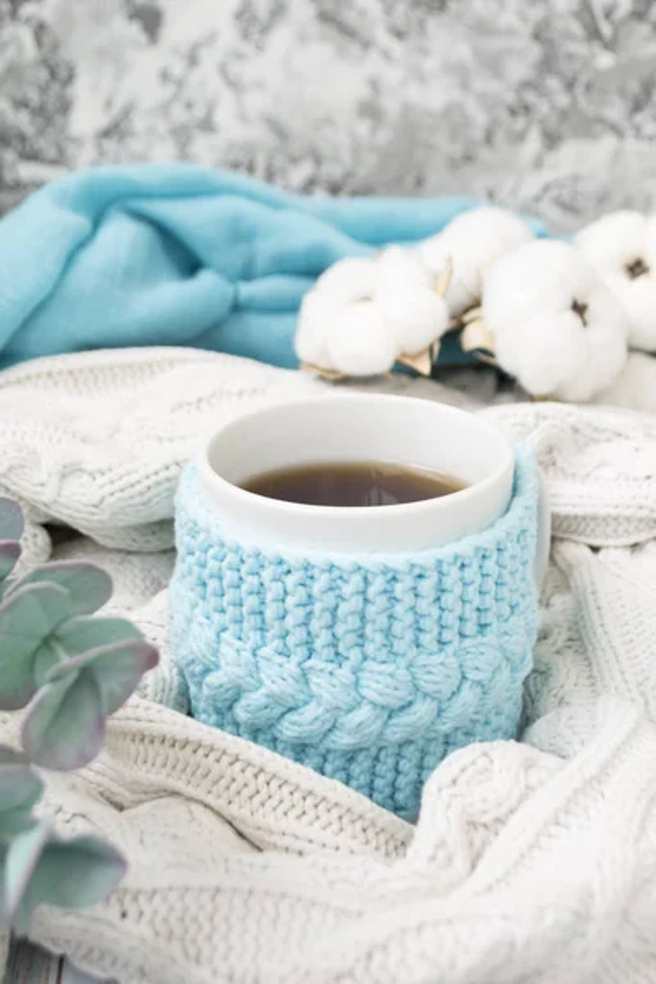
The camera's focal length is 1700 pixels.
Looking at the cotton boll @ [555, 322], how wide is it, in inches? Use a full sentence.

The span of the cotton boll @ [555, 322] from edge to edge is 2.2 in.

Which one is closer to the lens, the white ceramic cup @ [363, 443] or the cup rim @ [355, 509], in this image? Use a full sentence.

Looking at the white ceramic cup @ [363, 443] and the cup rim @ [355, 509], the camera sits closer to the cup rim.

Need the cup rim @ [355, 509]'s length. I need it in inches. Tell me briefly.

Physically, the cup rim @ [355, 509] is about 3.2 in in length.

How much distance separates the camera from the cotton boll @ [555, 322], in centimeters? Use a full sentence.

The distance from the camera to the cotton boll @ [555, 322] is 58.1 cm.

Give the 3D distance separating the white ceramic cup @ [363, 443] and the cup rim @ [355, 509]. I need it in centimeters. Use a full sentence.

Taking depth into account, the white ceramic cup @ [363, 443] and the cup rim @ [355, 509] are 8.1 cm apart.

